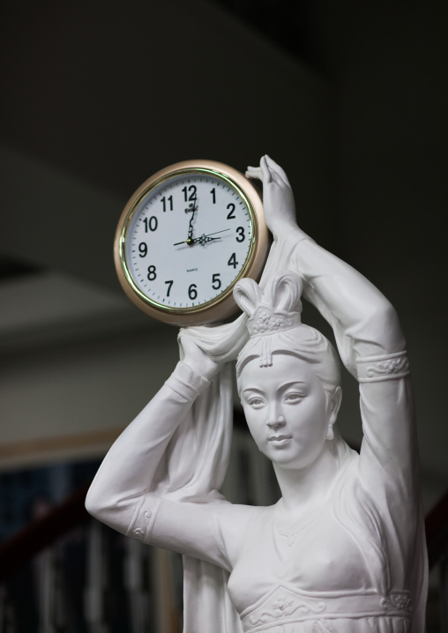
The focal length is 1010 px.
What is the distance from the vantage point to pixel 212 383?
3.14m

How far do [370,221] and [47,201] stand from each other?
7.44 feet

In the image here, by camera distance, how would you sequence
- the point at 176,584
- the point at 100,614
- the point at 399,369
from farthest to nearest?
the point at 176,584
the point at 100,614
the point at 399,369

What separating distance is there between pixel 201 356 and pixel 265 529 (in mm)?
543

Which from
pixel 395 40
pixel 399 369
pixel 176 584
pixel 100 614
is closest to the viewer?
pixel 399 369

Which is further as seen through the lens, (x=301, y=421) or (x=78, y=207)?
(x=78, y=207)

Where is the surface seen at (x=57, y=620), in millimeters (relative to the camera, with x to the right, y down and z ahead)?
(-748, 1368, 4562)

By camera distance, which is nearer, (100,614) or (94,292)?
(100,614)

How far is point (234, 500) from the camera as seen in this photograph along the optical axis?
5.89 metres

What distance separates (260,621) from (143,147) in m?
3.86

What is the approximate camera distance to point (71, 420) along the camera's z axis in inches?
289

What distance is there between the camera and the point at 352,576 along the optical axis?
8.64ft

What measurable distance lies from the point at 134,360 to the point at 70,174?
1944 millimetres

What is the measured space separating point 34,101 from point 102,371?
2.33 m

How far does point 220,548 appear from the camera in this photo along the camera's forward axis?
2967 millimetres

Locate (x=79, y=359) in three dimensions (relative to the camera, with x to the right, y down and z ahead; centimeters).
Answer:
(-107, 32, 752)

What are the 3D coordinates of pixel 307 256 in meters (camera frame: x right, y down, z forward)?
(0.24, -0.17, 2.88)

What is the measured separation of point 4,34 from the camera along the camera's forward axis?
5.79 meters

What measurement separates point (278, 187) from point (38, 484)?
485 centimetres

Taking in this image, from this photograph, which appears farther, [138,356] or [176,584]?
[138,356]

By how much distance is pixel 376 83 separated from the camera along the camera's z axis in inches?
277

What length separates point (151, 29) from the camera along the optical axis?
609 centimetres

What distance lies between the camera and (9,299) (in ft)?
26.3
